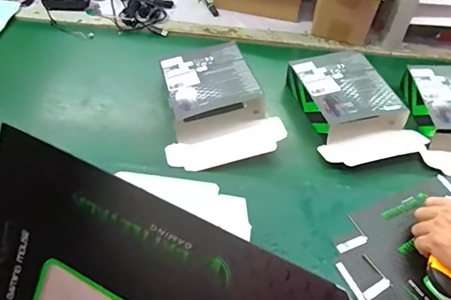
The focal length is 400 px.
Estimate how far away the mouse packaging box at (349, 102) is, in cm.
75.2
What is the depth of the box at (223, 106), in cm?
71.8
